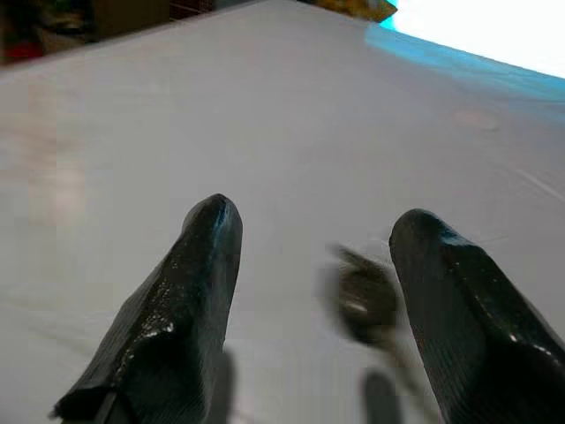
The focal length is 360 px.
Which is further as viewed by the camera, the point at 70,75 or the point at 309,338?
the point at 70,75

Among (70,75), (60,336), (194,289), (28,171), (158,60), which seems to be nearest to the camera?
(194,289)

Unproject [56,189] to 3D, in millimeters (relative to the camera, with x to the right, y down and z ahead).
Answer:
(-115, -9, 180)

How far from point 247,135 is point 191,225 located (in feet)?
0.61

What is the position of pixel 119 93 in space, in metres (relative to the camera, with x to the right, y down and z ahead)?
(-0.126, -0.088, 0.273)

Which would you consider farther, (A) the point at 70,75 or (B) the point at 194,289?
(A) the point at 70,75

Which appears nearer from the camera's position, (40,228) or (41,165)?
(40,228)

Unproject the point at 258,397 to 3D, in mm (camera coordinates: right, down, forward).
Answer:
(-8, 64, 120)

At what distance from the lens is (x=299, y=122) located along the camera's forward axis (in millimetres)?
293

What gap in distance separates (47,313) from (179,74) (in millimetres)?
253

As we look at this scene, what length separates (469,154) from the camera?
0.31 metres

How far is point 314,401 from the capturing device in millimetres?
123

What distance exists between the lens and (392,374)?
0.14m

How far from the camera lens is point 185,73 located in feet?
1.07

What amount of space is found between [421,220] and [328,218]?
11.0cm

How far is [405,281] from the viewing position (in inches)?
3.82

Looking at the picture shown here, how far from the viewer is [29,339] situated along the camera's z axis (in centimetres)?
12.2

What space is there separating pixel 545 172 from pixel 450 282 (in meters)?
0.32

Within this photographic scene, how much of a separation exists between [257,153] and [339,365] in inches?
5.90

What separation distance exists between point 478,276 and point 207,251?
53 millimetres

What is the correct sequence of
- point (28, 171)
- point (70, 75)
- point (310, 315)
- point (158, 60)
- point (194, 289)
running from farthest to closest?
point (158, 60)
point (70, 75)
point (28, 171)
point (310, 315)
point (194, 289)

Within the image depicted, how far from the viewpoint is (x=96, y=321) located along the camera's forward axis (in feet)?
0.43

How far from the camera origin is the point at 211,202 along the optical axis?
0.09m
